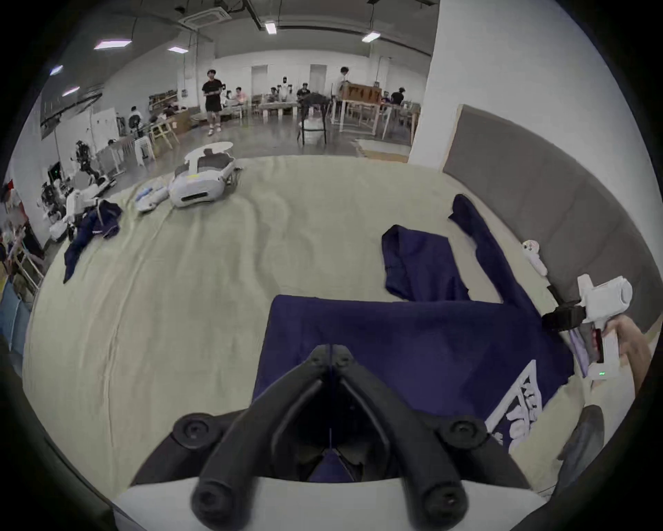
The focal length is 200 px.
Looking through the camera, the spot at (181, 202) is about 15.4 in away.
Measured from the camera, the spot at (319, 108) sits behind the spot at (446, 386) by 77.2 in.
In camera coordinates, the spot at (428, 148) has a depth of 39.0 in.
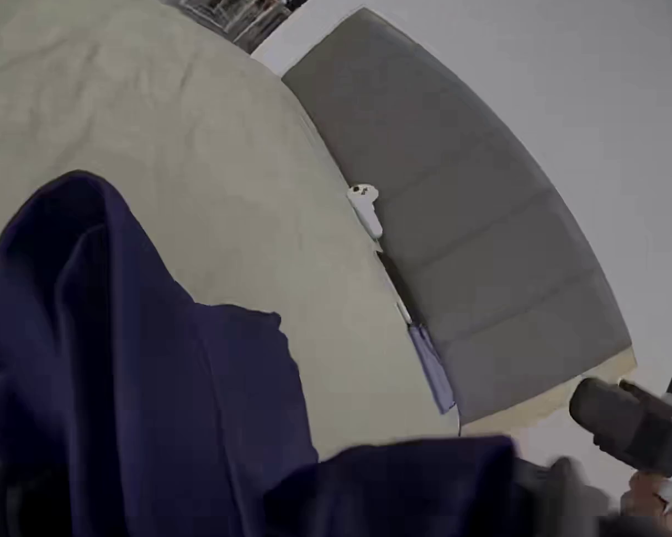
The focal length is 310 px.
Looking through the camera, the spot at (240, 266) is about 9.8 in away.
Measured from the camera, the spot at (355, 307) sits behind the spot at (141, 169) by 7.8 in.
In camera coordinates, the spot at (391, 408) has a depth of 13.6 in.
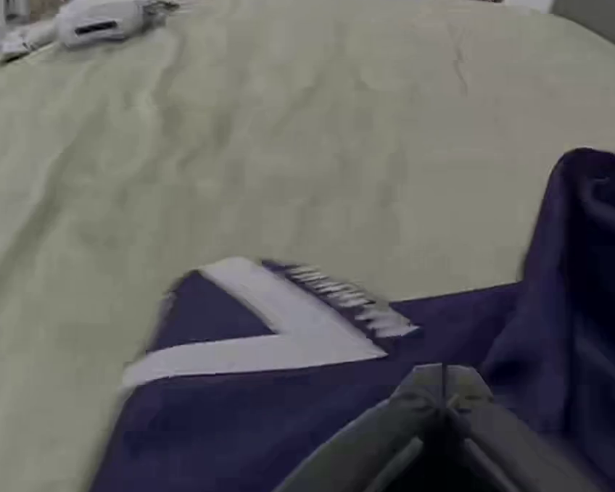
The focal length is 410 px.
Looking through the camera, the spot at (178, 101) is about 15.4 in away.
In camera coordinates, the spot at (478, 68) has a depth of 17.7 in.
